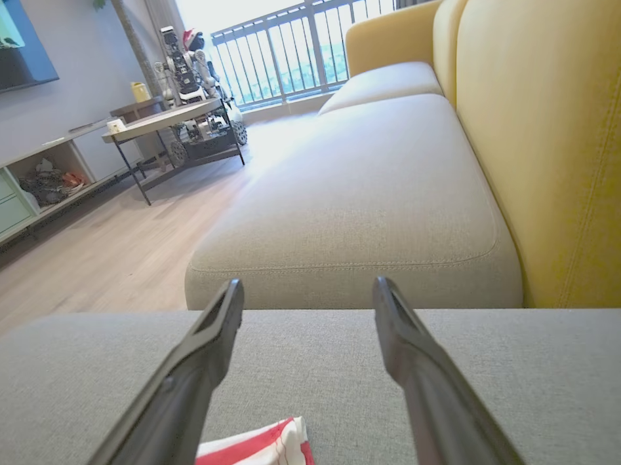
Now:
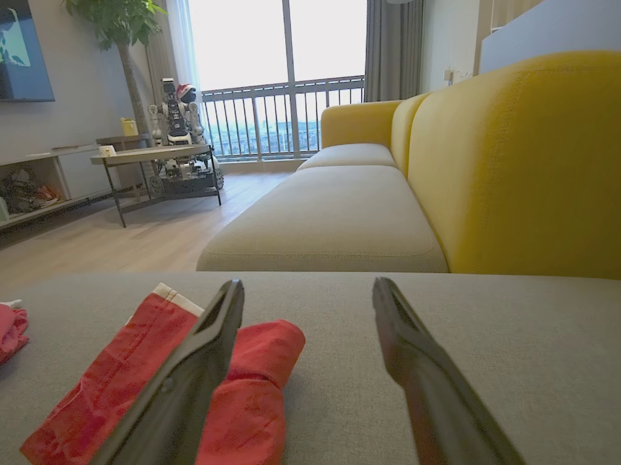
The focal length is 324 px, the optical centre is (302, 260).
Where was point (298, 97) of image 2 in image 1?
[318, 17]
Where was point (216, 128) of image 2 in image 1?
[233, 72]
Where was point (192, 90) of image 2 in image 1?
[199, 35]
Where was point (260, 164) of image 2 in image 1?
[285, 107]
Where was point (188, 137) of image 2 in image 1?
[201, 92]
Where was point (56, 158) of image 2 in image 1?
[71, 142]
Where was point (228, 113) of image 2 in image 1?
[243, 53]
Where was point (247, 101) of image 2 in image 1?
[261, 34]
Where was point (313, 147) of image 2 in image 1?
[341, 75]
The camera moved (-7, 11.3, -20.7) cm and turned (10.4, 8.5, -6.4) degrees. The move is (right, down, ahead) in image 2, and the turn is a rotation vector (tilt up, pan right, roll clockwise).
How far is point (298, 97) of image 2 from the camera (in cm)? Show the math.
Same point in image 1: (318, 17)
Lens distortion: small
With the camera's turn undone = (318, 17) rotated by (-10.4, -8.5, 6.4) degrees = (292, 99)
Parallax in x = 292 - 298 = -6 px, too small to triangulate
Estimated depth ≈ 380.0 cm
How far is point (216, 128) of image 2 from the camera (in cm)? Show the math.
Same point in image 1: (233, 72)
Lens distortion: small
With the camera's turn undone = (233, 72) rotated by (-10.4, -8.5, 6.4) degrees = (207, 130)
Parallax in x = 207 - 216 = -9 px, too small to triangulate
Estimated depth ≈ 414.4 cm
